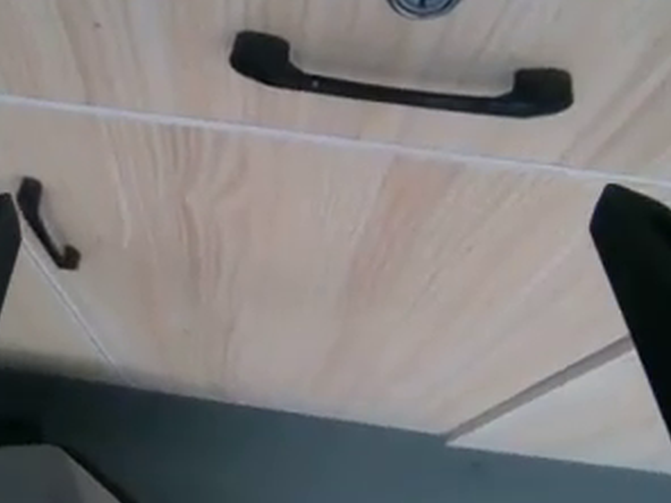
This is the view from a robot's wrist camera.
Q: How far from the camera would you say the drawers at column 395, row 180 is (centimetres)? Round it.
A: 37 centimetres
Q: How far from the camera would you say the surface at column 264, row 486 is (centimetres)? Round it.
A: 102 centimetres
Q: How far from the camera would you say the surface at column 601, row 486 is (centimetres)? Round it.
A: 112 centimetres
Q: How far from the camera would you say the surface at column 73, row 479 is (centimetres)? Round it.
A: 87 centimetres
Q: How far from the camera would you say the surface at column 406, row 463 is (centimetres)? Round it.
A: 107 centimetres
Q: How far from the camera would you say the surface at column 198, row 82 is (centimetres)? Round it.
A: 30 centimetres
